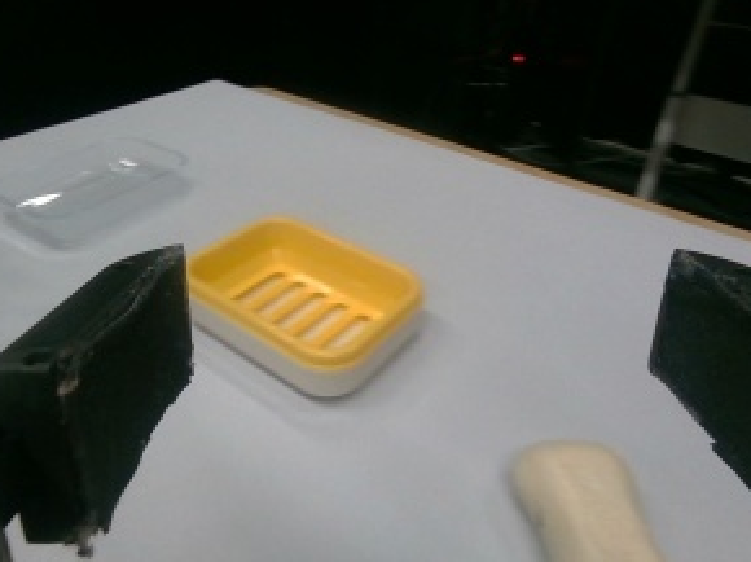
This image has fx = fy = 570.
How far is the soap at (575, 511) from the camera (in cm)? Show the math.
True span ≈ 4.4 cm
Opposite edges: (533, 527), (635, 489)
Span in pixels = √((635 − 533)² + (527 − 489)²) = 109 px
Distance from the camera = focal length × true span ÷ span in pixels = 570 × 4.4 ÷ 109 = 23.0 cm
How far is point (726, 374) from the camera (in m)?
0.075
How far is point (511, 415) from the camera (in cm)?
29.3
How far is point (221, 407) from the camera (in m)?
0.291
